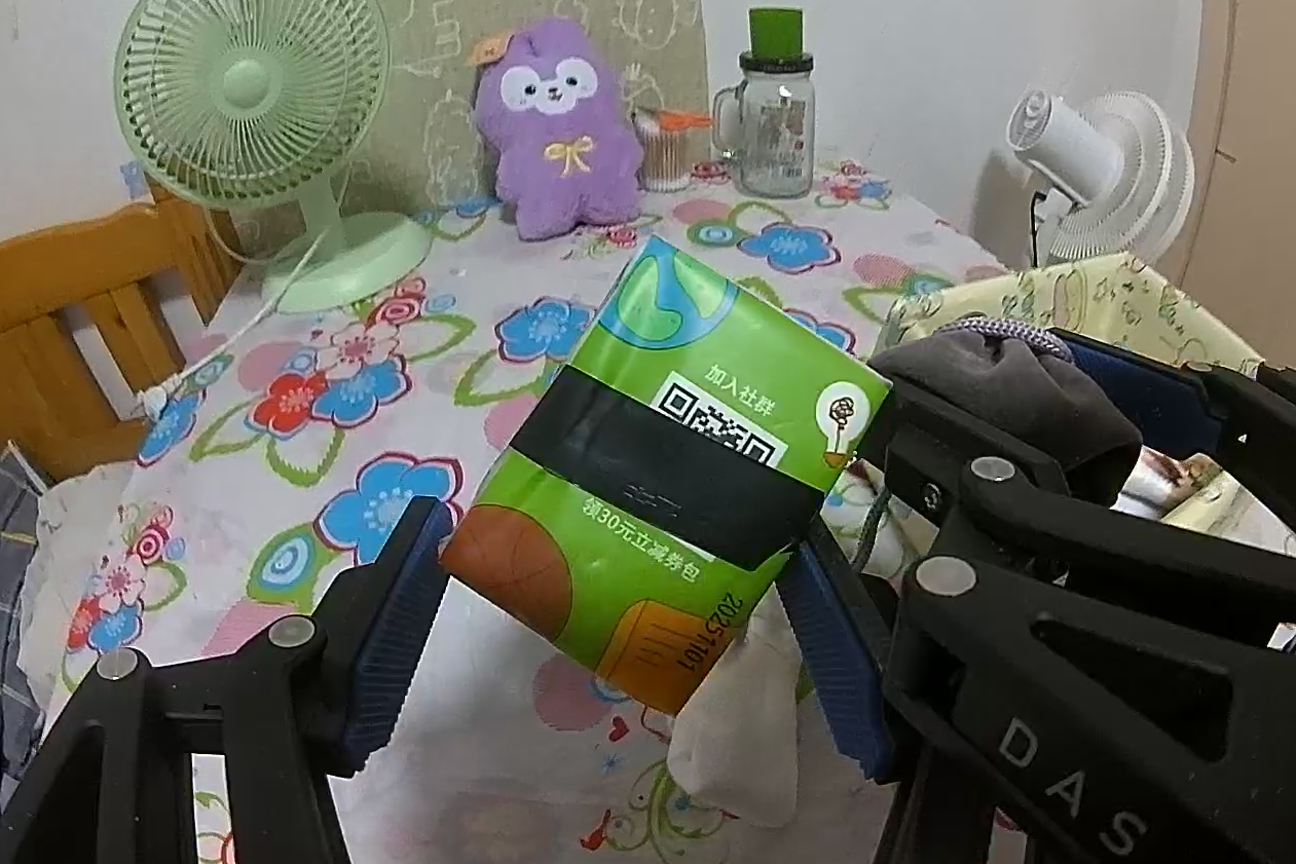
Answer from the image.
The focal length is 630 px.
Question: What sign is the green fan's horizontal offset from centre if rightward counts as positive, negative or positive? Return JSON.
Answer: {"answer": "negative"}

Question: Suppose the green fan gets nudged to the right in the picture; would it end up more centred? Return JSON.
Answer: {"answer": "yes"}

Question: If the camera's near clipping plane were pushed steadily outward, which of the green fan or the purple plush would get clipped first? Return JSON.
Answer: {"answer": "the green fan"}

